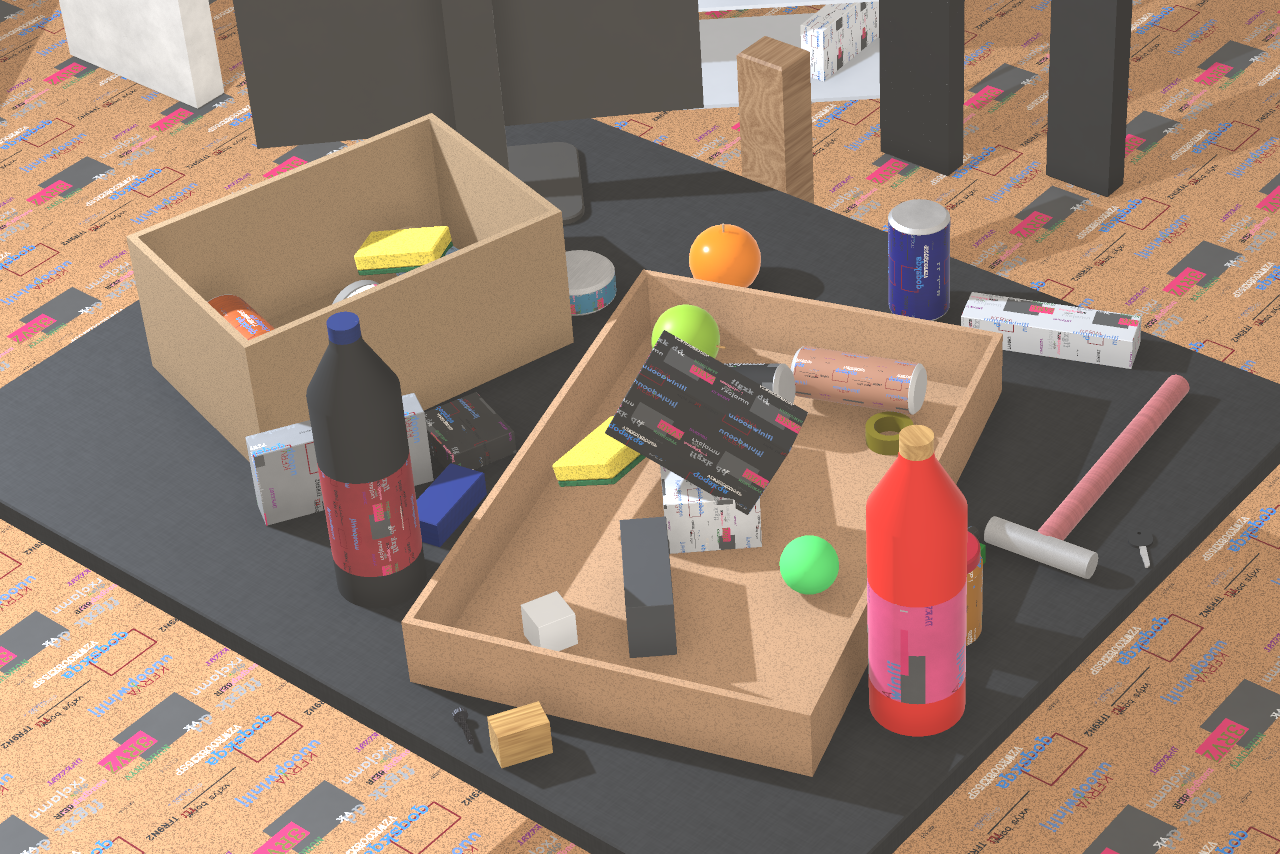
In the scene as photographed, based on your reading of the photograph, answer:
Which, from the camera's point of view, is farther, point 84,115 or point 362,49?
point 84,115

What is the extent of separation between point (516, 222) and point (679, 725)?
722 millimetres

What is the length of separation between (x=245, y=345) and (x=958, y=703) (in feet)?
2.621

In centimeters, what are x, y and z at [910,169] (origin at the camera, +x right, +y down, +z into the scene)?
(44.2, -42.1, 467.0)

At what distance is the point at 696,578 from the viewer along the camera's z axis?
2.775 meters

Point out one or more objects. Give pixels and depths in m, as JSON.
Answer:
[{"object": "key", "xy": [1141, 543], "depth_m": 2.776}]

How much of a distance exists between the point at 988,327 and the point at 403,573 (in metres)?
0.703

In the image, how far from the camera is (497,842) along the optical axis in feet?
11.541

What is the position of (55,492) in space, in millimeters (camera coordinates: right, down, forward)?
(-603, 68, 2949)

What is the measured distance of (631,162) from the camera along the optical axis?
3.386 metres

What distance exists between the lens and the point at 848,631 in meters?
2.593

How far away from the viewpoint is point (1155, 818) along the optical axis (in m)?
3.483

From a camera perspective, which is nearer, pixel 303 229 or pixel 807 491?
pixel 807 491

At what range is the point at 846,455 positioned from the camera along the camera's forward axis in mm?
2913

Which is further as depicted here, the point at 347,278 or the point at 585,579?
the point at 347,278

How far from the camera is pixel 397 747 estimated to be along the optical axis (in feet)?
12.016

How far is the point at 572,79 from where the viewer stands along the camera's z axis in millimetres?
3264

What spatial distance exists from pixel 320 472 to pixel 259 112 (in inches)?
27.52
